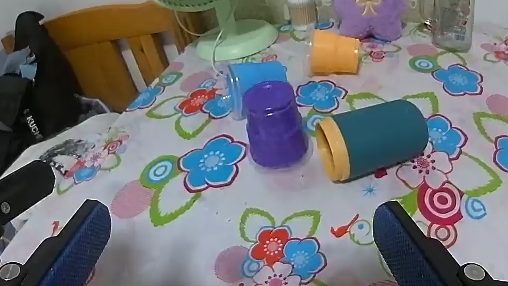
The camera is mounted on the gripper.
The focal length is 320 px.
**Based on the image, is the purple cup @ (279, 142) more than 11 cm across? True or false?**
False

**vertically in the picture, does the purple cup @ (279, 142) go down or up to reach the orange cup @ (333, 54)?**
up

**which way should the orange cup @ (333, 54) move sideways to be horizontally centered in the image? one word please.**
left

